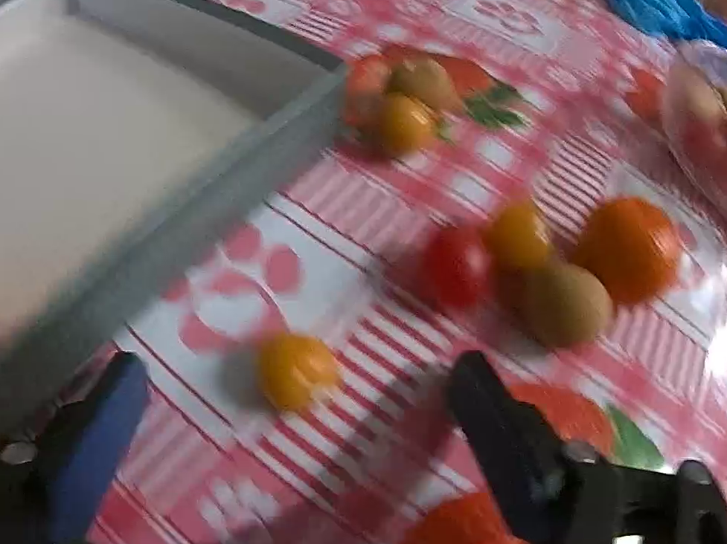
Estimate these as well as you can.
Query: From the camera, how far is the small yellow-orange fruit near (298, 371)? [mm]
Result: ~107 mm
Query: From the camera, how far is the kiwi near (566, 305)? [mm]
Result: ~113 mm
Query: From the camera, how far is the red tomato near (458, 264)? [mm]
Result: ~122 mm
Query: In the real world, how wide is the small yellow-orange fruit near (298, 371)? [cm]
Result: ~2.0 cm
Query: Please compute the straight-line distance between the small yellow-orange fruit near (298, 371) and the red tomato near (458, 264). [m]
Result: ~0.053 m
